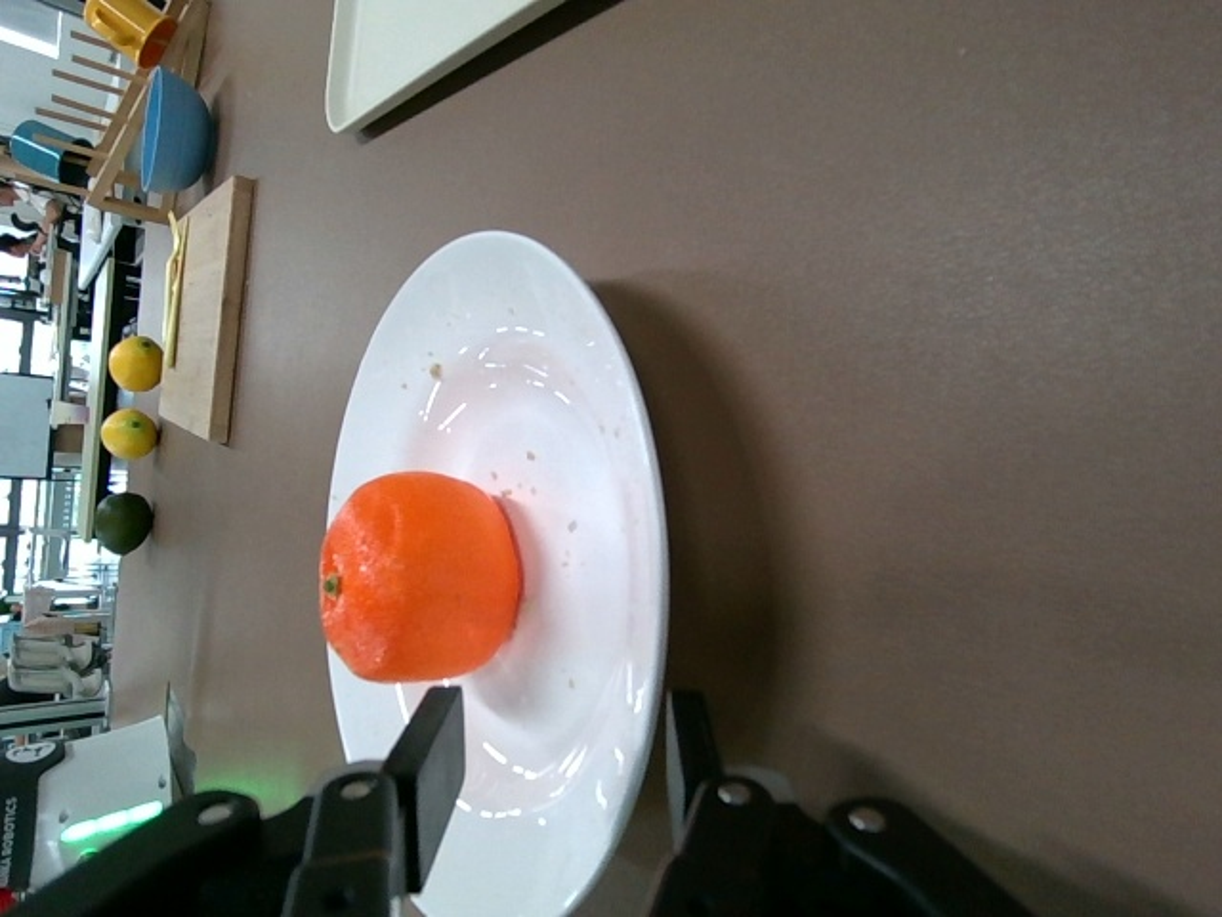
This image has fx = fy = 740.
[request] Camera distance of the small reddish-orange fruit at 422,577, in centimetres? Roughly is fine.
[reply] 23 cm
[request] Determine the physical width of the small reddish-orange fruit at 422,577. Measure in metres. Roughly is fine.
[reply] 0.07 m
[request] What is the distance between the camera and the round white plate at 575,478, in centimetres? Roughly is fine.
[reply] 24 cm
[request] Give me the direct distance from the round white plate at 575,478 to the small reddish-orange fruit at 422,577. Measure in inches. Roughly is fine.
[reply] 2 in
